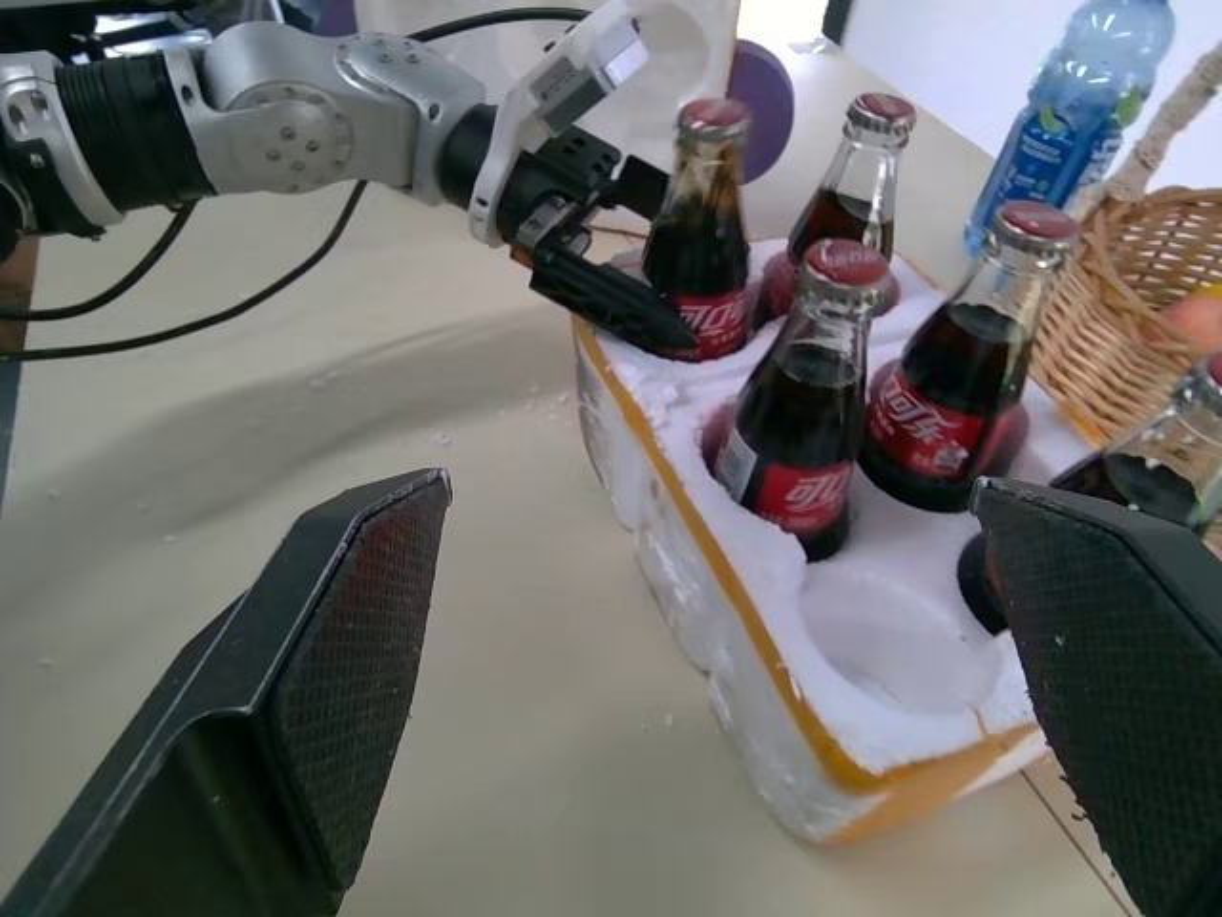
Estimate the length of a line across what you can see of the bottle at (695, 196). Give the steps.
Actual span ≈ 10.2 cm
Opposite edges: (695, 100), (697, 356)
Span in the image = sqrt((697 - 695)^2 + (356 - 100)^2) = 256 px
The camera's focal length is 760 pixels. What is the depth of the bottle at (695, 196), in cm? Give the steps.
Distance from the camera = focal length * actual span / span in the image = 760 * 10.2 / 256 = 30.3 cm
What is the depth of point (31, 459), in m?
0.40
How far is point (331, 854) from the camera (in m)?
0.06
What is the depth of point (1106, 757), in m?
0.07
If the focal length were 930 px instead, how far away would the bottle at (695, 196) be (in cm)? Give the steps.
Distance from the camera = focal length * actual span / span in the image = 930 * 10.2 / 256 = 37.1 cm
